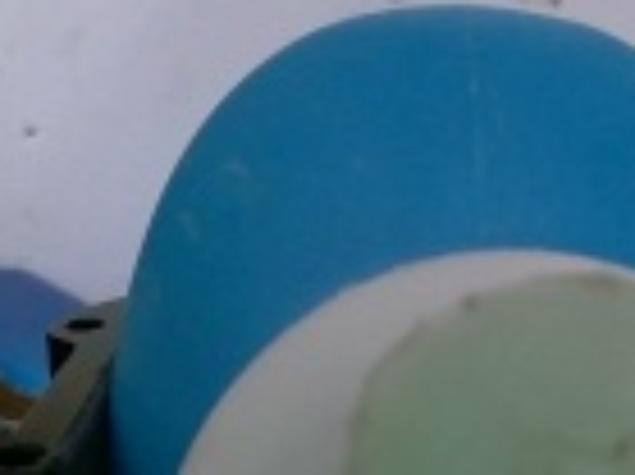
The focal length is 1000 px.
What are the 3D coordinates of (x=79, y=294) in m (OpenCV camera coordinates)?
(-0.108, 0.027, 0.456)

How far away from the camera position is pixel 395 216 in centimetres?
7.9

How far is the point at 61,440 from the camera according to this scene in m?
0.083

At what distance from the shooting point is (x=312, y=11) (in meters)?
0.448

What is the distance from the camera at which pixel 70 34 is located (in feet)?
1.517

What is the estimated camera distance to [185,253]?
3.51 inches

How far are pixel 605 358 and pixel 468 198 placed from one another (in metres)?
0.024

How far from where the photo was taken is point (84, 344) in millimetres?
111

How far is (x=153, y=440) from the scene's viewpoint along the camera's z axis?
0.279ft

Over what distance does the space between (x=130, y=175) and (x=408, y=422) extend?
1.342 feet

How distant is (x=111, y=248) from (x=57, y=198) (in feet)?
0.113

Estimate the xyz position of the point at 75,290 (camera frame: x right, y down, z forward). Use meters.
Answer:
(-0.111, 0.025, 0.457)

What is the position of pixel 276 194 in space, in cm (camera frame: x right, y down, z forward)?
(-0.3, -0.3, 8.6)

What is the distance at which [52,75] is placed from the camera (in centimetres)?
46.3

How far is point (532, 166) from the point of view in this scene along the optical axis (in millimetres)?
82

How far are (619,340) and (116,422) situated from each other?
0.161 ft
